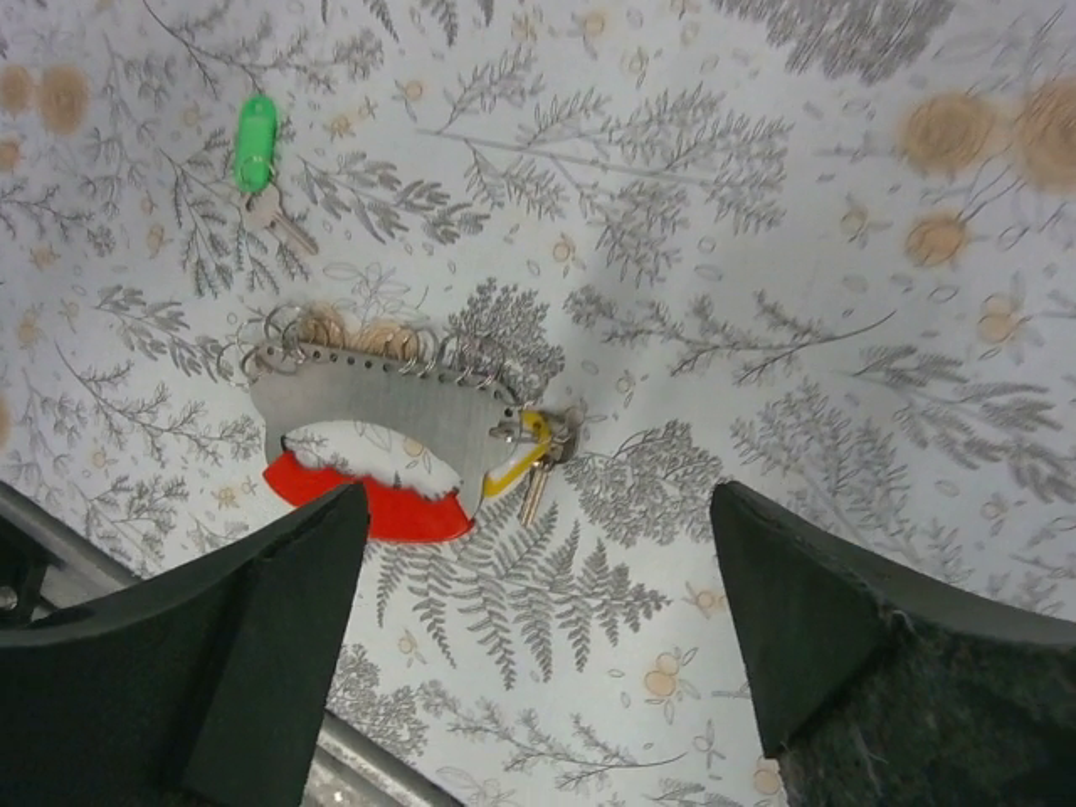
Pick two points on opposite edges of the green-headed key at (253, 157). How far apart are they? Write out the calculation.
True span ≈ 5.1 cm
Edges: (251, 193), (259, 94)
Span in the image = √((259 − 251)² + (193 − 94)²) = 99 px
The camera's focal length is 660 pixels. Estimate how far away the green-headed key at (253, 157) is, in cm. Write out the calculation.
Distance from the camera = focal length × true span ÷ span in the image = 660 × 5.1 ÷ 99 = 34.0 cm
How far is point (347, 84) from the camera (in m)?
0.32
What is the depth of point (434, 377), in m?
0.31
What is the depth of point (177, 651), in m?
0.07
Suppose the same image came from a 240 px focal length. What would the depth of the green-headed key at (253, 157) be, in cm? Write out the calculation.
Distance from the camera = focal length × true span ÷ span in the image = 240 × 5.1 ÷ 99 = 12.4 cm
